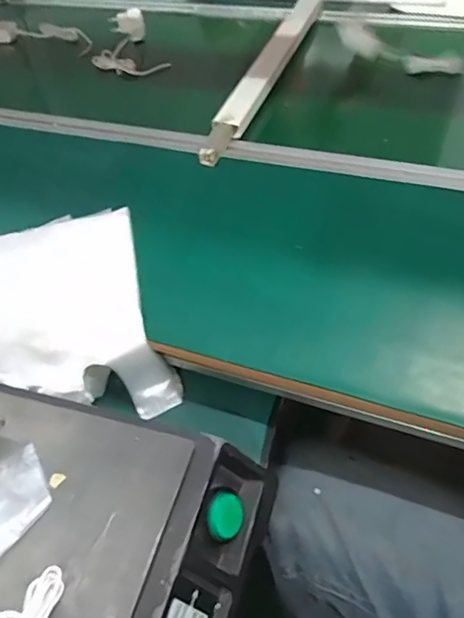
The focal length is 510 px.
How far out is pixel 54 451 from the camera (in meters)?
0.421

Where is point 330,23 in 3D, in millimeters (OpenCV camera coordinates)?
(181, -525, 928)

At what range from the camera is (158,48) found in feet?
3.103

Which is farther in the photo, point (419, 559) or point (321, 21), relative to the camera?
point (321, 21)

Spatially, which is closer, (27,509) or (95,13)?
(27,509)

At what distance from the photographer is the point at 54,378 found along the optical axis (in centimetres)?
50.0

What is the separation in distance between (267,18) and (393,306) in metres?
0.738

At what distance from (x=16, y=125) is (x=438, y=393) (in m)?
0.710

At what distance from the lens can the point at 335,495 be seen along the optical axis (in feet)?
1.712

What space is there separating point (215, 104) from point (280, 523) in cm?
66.6

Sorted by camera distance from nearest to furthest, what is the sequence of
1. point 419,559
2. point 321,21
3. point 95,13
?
point 419,559 < point 321,21 < point 95,13

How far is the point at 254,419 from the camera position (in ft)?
1.694

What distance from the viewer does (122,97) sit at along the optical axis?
2.753 ft

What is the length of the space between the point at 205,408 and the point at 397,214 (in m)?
0.315

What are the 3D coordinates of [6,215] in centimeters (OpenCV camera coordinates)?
(-34.1, -14.2, 76.6)

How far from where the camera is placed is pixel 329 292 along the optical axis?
0.514 metres

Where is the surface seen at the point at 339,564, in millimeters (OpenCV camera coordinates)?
(106, 252, 500)

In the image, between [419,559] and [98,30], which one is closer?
[419,559]

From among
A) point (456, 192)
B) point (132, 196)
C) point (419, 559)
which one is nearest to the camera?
point (419, 559)

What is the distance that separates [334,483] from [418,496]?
8.4cm

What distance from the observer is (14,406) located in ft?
1.479

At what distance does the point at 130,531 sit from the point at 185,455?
70 mm

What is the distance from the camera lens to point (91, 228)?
1.929 ft
